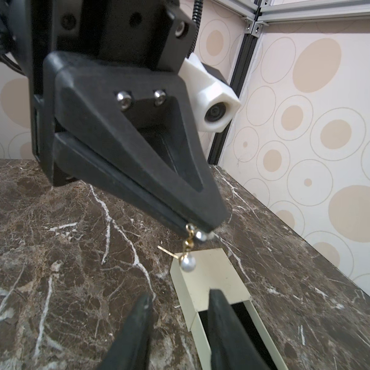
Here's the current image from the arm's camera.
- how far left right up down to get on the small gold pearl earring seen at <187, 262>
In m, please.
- Right by 0.003 meters; up by 0.017 meters.
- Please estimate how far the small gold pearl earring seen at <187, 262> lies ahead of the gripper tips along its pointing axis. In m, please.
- 0.006 meters.
